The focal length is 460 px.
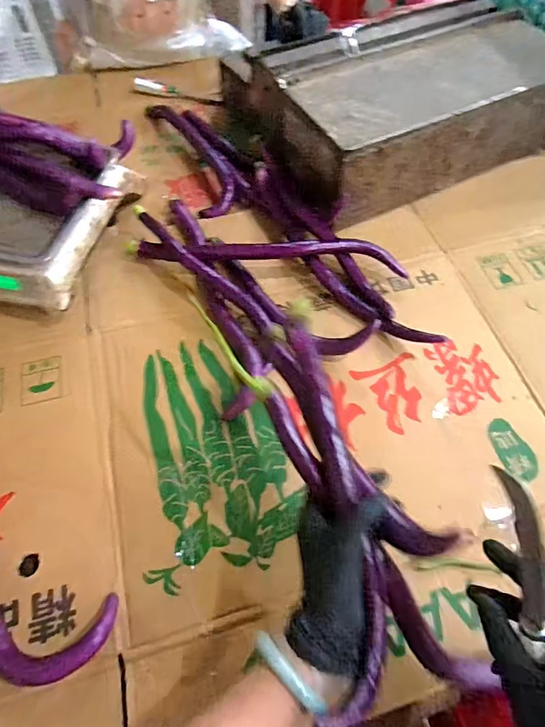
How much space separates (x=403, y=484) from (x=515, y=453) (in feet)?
0.48

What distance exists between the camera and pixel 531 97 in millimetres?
682

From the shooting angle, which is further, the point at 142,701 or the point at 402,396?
the point at 402,396

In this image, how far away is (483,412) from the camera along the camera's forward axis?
22.77 inches

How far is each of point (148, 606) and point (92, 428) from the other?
21.1 centimetres

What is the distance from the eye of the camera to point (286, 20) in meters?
0.83

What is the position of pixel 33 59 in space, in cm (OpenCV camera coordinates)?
(-90.3, -115.2, 168.9)

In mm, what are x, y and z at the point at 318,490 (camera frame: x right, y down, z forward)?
(39, 108, 399)

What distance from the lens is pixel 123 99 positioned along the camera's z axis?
0.92 m

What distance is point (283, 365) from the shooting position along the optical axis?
46.1 cm

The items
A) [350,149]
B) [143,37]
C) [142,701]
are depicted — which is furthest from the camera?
[143,37]

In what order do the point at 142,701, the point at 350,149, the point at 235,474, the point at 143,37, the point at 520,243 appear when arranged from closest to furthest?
1. the point at 142,701
2. the point at 235,474
3. the point at 350,149
4. the point at 520,243
5. the point at 143,37

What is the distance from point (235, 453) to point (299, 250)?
0.31 m

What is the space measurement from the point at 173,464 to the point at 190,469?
21 millimetres

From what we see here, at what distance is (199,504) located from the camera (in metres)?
0.53

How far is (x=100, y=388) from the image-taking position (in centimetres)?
60.0

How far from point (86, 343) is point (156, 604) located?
33.6 centimetres

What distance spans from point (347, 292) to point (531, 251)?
1.030ft

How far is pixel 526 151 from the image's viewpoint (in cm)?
82.1

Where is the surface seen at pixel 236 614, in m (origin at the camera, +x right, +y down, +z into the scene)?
(-0.036, 0.251, 0.478)

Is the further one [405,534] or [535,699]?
[405,534]

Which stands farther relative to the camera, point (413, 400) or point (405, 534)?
point (413, 400)

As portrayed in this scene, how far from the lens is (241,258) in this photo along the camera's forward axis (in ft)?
2.22
